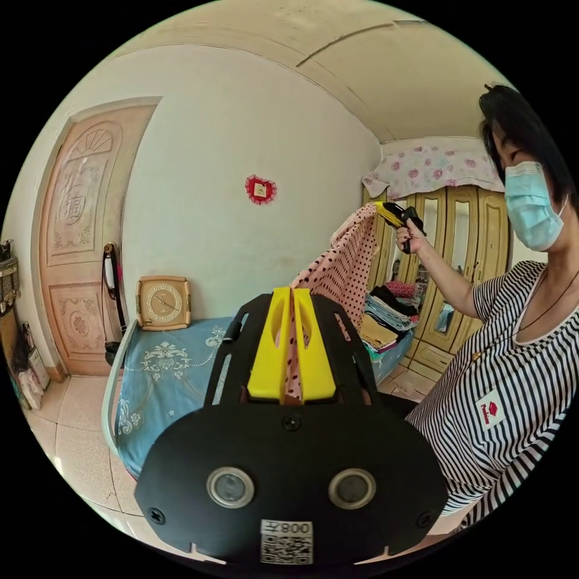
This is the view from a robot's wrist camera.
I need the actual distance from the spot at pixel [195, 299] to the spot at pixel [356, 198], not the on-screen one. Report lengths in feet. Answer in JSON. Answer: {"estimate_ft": 9.6}
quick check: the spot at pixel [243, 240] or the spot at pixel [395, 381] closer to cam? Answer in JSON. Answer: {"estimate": "spot at pixel [243, 240]"}
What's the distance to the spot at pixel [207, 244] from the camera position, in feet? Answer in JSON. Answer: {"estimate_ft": 5.2}
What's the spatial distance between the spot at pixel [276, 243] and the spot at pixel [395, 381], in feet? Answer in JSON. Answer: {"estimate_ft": 8.6}
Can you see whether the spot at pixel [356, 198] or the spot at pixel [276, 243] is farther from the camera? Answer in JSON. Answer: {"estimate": "spot at pixel [356, 198]"}
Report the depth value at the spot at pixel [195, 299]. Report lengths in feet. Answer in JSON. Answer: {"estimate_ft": 5.4}
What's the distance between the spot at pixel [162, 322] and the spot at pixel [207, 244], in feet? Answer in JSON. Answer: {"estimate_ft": 3.0}
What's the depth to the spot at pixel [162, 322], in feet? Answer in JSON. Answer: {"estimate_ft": 4.6}
